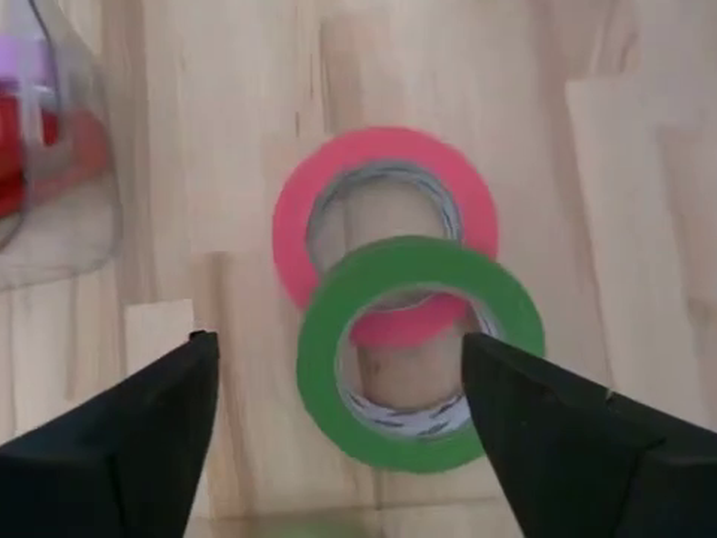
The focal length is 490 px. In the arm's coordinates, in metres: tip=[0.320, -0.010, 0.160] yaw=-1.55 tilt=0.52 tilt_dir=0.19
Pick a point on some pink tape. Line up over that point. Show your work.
Pink tape: pixel (389, 328)
Spot straight below the gripper: (349, 356)
Offset right in the image ≈ 0.020 m
Offset up in the image ≈ 0.015 m
Image right, in the arm's axes = (cos(yaw), sin(yaw)) = (cos(-1.55), sin(-1.55)) = (0.021, -1.000)
Image up, in the arm's axes = (-sin(yaw), cos(yaw)) = (1.000, 0.021)
Move = offset right × image right + offset up × image up = 0.020 × (0.021, -1.000) + 0.015 × (1.000, 0.021) = (0.015, -0.020) m
Target = tip + move = (0.320, -0.010) + (0.015, -0.020) = (0.335, -0.030) m
Distance to move = √(0.015² + (-0.020)²) = 0.025 m
Lined up already (within 0.02 m)? 0.025 ≥ 0.02, so no
